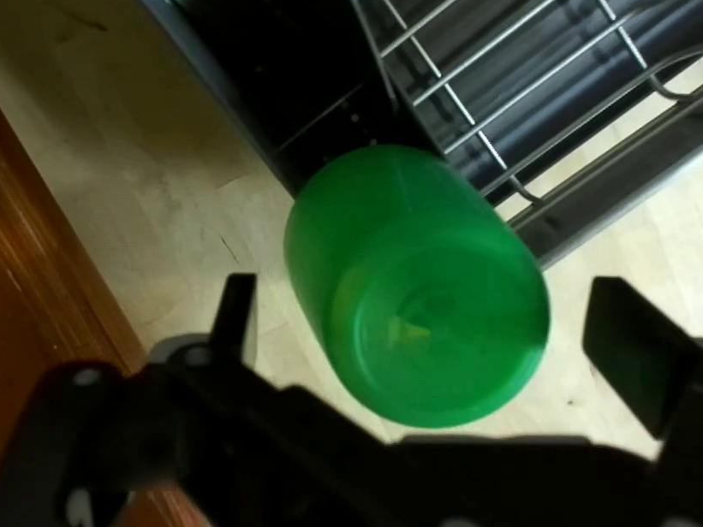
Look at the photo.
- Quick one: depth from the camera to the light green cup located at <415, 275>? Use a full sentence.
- The estimated depth of the light green cup located at <415, 275> from the camera is 15.2 cm.
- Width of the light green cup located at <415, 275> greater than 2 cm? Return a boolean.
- true
